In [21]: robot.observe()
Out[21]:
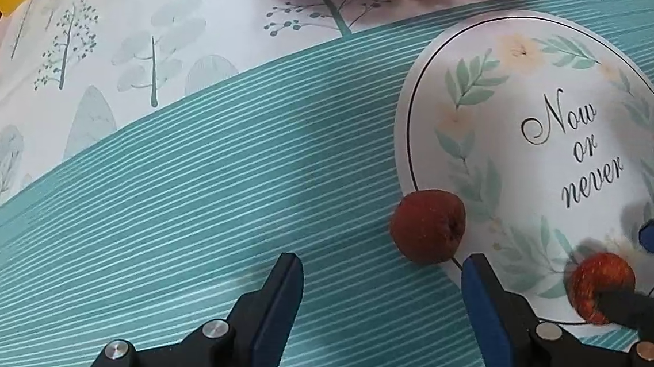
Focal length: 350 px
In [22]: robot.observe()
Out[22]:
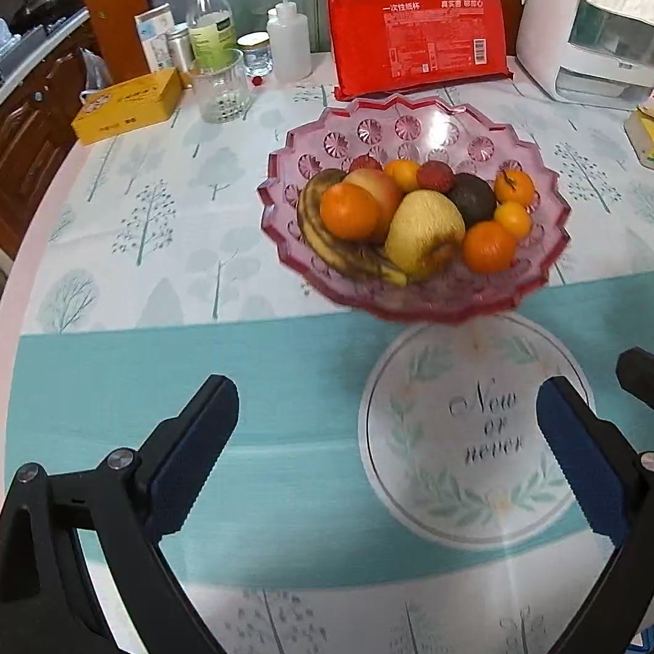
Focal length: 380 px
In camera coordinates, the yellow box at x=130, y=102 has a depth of 443 millimetres.
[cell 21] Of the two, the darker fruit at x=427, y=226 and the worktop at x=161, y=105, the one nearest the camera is the darker fruit.
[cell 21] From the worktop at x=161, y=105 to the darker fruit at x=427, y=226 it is 172 millimetres.
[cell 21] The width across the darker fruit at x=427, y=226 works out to 30 millimetres.
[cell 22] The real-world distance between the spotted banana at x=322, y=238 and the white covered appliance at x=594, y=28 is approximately 511 millimetres.
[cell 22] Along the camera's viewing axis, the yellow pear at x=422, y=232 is 291 millimetres out.
